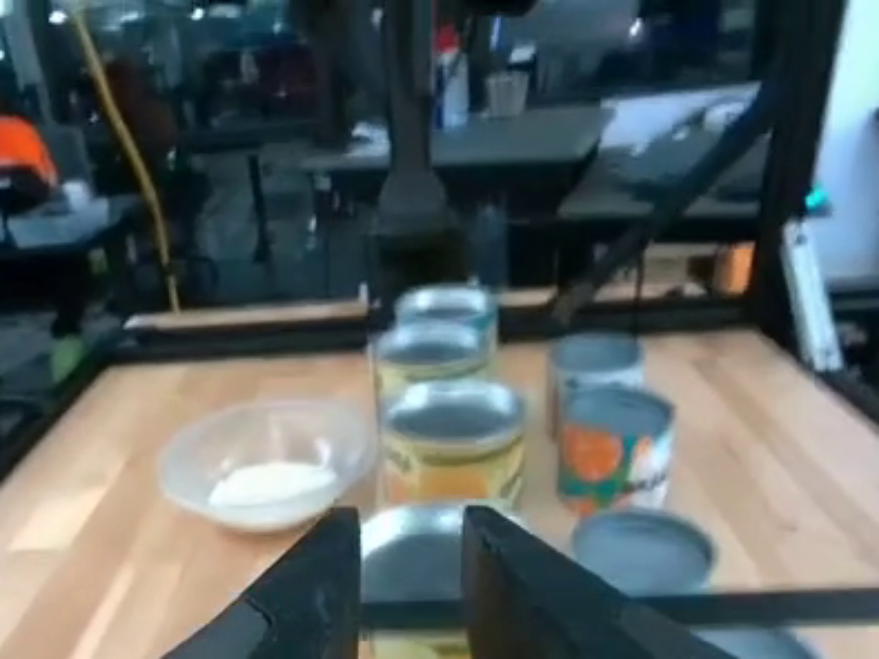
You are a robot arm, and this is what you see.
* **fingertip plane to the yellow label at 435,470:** 19.1 cm
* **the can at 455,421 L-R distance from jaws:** right: 4.2 cm
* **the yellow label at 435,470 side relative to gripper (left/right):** right
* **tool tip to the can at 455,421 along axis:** 21.5 cm
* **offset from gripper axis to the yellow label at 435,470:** right: 3.1 cm / down: 7.8 cm
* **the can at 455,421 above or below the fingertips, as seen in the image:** above
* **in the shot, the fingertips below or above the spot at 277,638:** above
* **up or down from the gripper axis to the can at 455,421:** down
